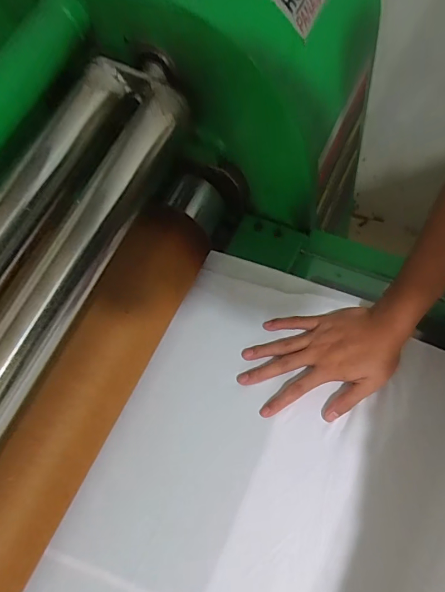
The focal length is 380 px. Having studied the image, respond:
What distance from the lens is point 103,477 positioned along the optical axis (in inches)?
16.97

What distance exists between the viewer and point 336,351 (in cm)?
45.2

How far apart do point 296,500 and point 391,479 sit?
0.397 ft

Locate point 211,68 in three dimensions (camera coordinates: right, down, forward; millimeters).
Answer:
(1, -223, 502)

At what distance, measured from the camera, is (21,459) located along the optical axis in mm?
404

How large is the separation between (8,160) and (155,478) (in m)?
0.344

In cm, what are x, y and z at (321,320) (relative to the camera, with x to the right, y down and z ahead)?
(13.2, 3.8, 48.7)

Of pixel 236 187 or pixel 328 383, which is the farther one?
pixel 236 187

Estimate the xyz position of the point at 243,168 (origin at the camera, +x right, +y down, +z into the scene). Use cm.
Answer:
(4.0, -15.2, 58.1)

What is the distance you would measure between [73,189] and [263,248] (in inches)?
9.32

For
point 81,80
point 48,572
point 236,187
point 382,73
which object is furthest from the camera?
point 382,73

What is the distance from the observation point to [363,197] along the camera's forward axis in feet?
4.820

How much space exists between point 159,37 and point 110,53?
60mm

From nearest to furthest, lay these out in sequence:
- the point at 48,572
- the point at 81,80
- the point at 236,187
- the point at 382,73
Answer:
the point at 48,572 → the point at 81,80 → the point at 236,187 → the point at 382,73

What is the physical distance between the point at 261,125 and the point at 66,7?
0.217 metres

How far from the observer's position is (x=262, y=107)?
553mm

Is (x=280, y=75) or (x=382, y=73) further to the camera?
(x=382, y=73)

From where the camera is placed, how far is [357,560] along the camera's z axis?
361 mm

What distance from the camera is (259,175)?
588mm

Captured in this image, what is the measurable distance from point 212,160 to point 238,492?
0.422 m

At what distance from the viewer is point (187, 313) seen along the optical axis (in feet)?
1.758

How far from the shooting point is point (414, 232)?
1.512 metres

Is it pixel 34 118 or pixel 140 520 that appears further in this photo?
pixel 34 118
